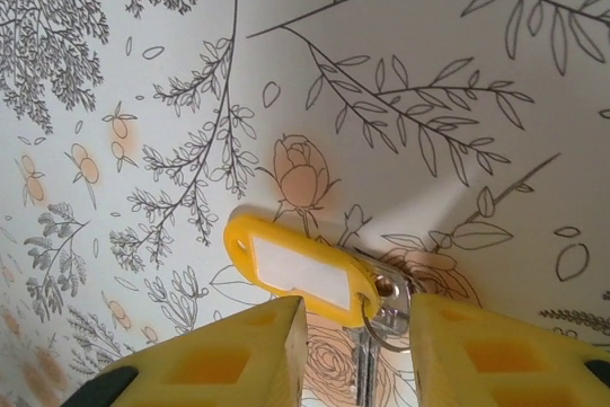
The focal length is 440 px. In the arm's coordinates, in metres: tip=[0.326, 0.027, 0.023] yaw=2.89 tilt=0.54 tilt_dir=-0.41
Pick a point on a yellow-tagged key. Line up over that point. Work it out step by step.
Yellow-tagged key: pixel (299, 271)
Spot straight below the gripper: (377, 290)
Error right in the picture ≈ -0.023 m
Error up in the picture ≈ -0.004 m
Picture right, in the arm's axes = (cos(yaw), sin(yaw)) = (cos(2.89), sin(2.89)) = (-0.969, 0.249)
Picture up, in the arm's axes = (-sin(yaw), cos(yaw)) = (-0.249, -0.969)
Move = error right * picture right + error up * picture up = -0.023 * (-0.969, 0.249) + (-0.004) * (-0.249, -0.969) = (0.023, -0.002) m
Goal = tip + move = (0.326, 0.027) + (0.023, -0.002) = (0.349, 0.025) m
Distance to move = sqrt(0.023^2 + (-0.002)^2) = 0.023 m
Lined up before moving (within 0.02 m)? 0.023 >= 0.02, so no
